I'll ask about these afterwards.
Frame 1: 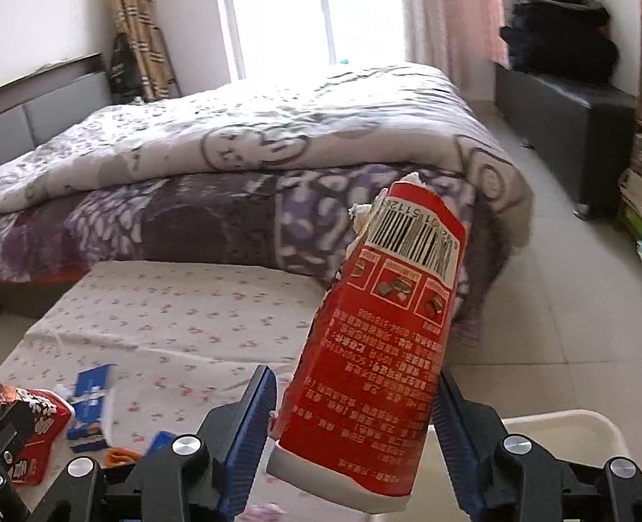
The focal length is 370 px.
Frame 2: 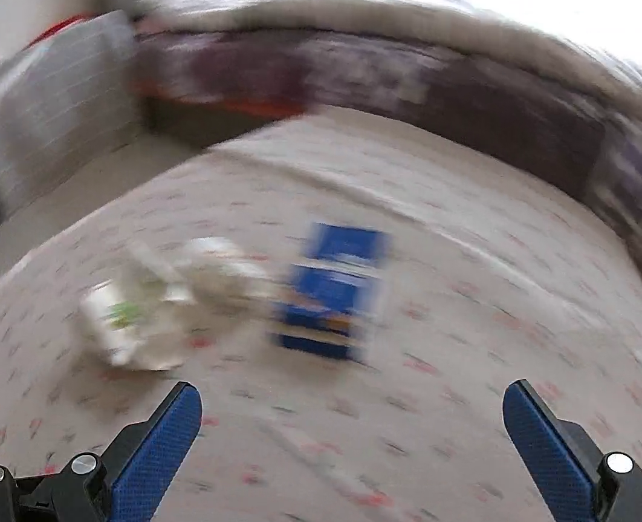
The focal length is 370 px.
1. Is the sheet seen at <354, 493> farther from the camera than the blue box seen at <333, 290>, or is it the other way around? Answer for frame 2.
the blue box
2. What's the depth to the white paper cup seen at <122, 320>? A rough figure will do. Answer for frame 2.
Roughly 23 centimeters from the viewpoint.
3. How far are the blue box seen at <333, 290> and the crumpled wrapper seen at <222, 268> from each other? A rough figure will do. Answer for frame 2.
About 8 centimeters apart.
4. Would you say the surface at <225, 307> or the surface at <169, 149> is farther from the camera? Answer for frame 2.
The surface at <169, 149> lies farther out.
